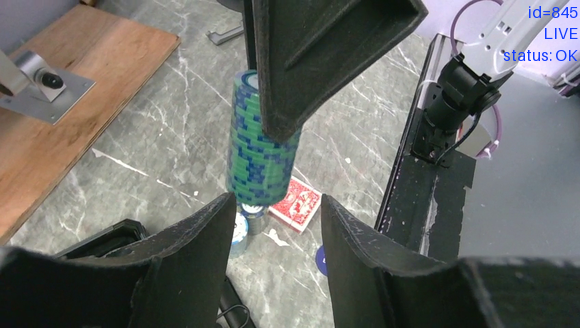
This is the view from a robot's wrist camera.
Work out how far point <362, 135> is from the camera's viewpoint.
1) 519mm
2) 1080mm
1
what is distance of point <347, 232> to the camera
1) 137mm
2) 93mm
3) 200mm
2
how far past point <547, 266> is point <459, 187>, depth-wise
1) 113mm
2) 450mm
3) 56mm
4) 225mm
2
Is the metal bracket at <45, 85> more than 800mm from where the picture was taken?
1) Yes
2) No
2
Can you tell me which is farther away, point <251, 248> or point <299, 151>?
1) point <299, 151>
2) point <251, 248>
1
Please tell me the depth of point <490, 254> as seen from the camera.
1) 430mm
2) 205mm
1
